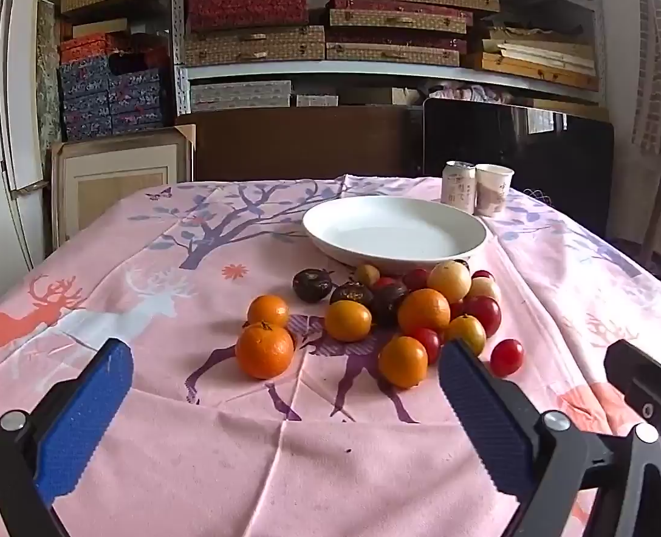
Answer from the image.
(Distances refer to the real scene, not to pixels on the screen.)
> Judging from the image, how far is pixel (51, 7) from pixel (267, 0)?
roughly 1.009 metres
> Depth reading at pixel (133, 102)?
roughly 1.277 metres
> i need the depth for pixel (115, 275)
roughly 0.402 metres
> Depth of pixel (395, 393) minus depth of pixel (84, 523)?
roughly 0.128 metres
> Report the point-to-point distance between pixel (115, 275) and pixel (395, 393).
roughly 0.348 metres
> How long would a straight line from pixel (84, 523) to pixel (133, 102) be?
roughly 1.560 metres
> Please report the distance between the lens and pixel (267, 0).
roughly 1.030 metres
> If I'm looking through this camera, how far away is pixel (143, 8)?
roughly 1.233 metres
